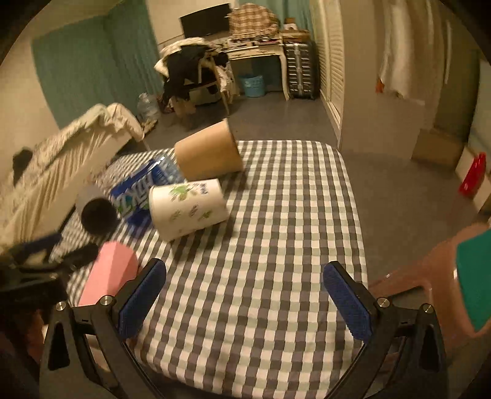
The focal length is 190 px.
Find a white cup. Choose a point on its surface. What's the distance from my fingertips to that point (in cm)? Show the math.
Where the fingertips would meet: pixel (247, 258), depth ≈ 12.9 cm
White cup: pixel (183, 208), depth ≈ 19.5 cm
Ahead = object depth - fingertip depth = 19.5 - 12.9 = 6.6 cm
Right of the fingertips ≈ -6.8 cm
Down from the fingertips ≈ -3.4 cm
Total distance = sqrt(ahead^2 + right^2 + down^2) = sqrt(6.6^2 + (-6.8)^2 + (-3.4)^2) = 10.1 cm
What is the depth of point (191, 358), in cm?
13.1
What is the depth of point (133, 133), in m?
1.338
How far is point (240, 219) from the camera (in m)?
0.239
